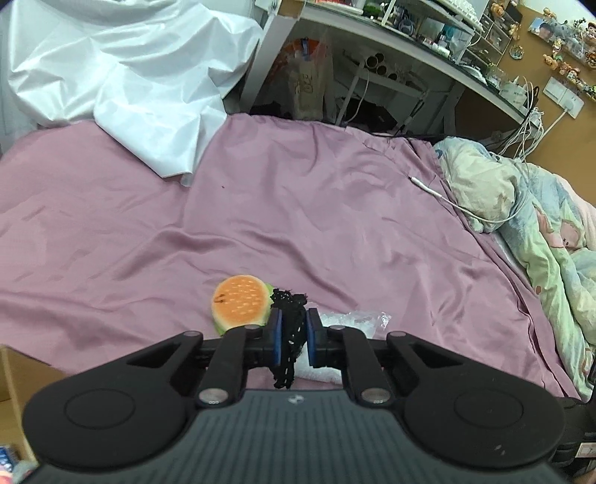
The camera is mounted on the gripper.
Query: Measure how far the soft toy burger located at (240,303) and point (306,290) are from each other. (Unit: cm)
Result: I'd say 7.7cm.
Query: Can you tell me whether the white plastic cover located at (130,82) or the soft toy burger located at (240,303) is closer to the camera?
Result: The soft toy burger is in front.
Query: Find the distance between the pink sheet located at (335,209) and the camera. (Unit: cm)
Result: I'd say 35.2cm.
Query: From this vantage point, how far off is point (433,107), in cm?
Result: Roughly 105.4cm from the viewpoint.
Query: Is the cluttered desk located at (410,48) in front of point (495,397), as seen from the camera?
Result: No
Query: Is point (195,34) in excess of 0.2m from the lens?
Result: Yes
